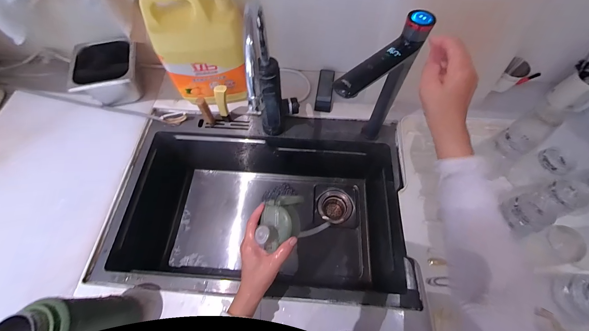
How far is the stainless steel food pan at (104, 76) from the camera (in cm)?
68.8
